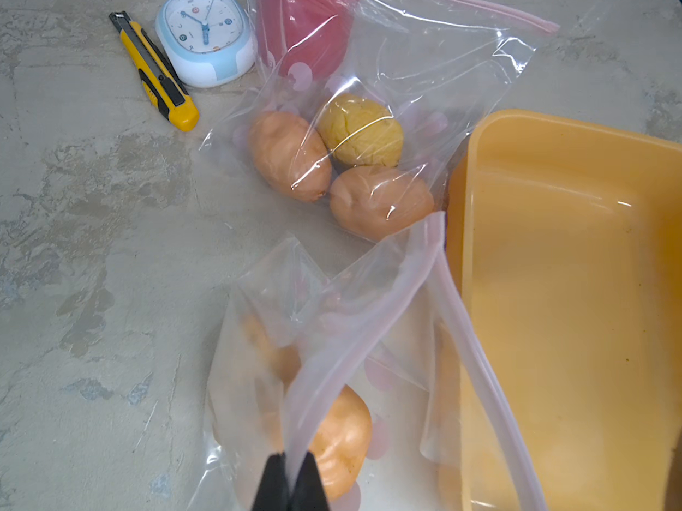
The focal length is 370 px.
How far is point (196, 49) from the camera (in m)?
0.383
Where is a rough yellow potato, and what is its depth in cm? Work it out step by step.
Location: (359, 130)
Edges: (319, 120), (402, 144)
Size in the image = √((402 - 319)² + (144 - 120)²) = 86 px
Physical size ≈ 7.9 cm
Depth = focal length · physical size / size in the image = 370 · 7.9 / 86 = 34.0 cm
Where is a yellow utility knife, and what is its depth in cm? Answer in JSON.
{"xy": [163, 87], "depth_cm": 37.7}
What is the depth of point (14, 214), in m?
0.345
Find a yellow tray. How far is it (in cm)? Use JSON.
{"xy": [599, 251], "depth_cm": 38.1}
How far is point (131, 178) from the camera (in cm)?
36.5
